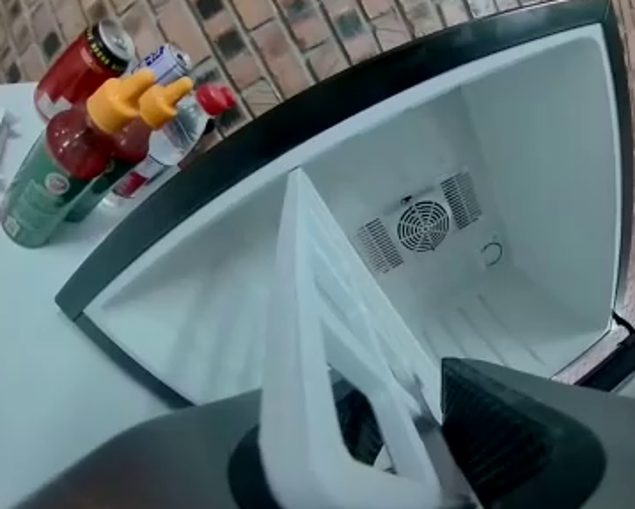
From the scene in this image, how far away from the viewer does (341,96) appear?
11.6cm

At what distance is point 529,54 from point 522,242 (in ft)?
1.072

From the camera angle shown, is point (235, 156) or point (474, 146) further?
point (474, 146)

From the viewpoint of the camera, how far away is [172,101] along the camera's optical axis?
0.203 meters

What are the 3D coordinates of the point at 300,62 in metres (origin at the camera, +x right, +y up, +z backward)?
(-0.044, 0.299, -0.380)

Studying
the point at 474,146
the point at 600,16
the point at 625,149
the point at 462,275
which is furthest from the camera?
the point at 462,275

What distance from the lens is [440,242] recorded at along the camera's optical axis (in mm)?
378

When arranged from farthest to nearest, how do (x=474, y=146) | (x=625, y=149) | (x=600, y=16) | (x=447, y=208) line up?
1. (x=447, y=208)
2. (x=474, y=146)
3. (x=625, y=149)
4. (x=600, y=16)

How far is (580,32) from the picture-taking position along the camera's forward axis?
0.266 feet

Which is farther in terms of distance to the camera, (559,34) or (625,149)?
(625,149)

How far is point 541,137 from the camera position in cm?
18.7

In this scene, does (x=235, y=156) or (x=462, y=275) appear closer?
(x=235, y=156)

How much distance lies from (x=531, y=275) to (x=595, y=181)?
0.829 feet

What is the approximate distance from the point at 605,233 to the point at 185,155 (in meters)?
0.455

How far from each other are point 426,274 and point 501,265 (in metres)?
0.147

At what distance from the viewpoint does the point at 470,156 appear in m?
0.317

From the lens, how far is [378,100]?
116 mm

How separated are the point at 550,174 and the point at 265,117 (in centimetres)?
28.0

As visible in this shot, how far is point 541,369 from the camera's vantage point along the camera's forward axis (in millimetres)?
253

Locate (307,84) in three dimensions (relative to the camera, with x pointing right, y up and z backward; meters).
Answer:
(-0.029, 0.271, -0.396)

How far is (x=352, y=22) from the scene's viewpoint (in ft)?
1.127

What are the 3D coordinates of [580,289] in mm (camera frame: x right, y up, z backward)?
(332, -55, -236)
